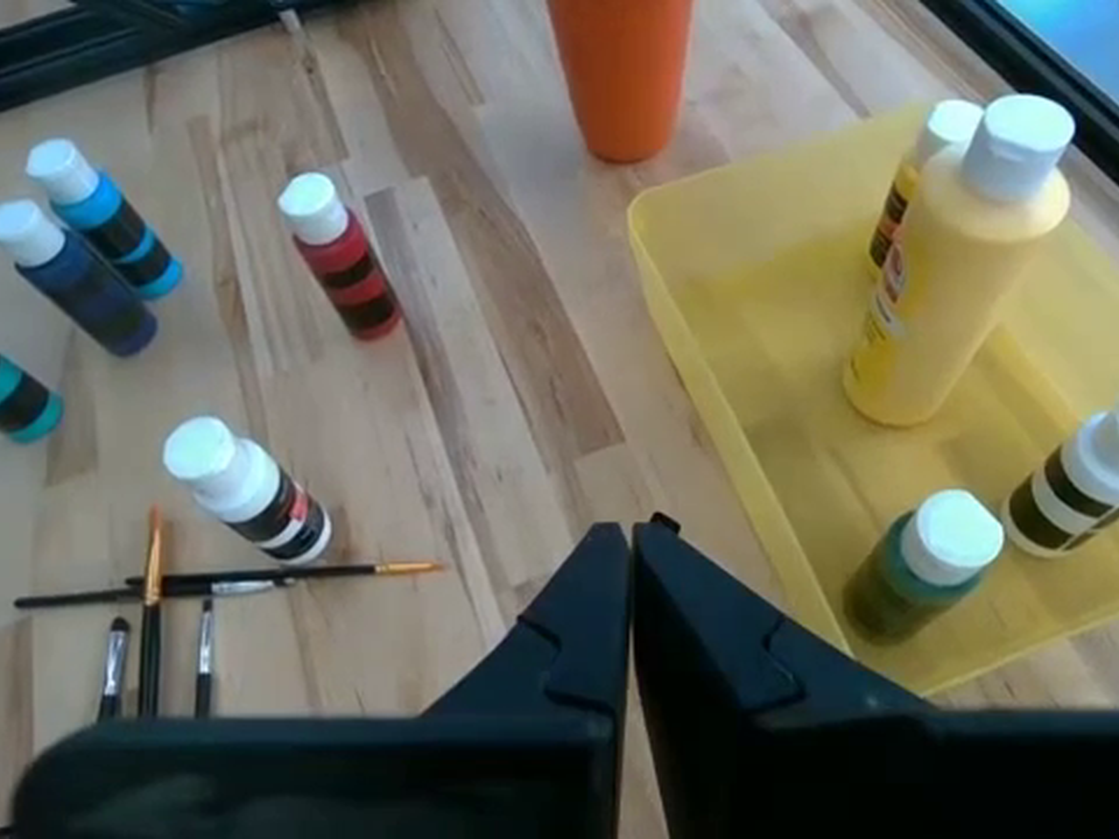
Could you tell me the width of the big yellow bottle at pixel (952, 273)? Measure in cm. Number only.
4.5
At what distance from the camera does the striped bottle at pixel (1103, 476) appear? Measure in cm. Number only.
27.2
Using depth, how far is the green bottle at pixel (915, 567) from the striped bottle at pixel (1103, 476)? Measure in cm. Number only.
8.6
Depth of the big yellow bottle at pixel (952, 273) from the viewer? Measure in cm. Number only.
27.3
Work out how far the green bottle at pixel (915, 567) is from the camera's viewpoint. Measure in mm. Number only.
252
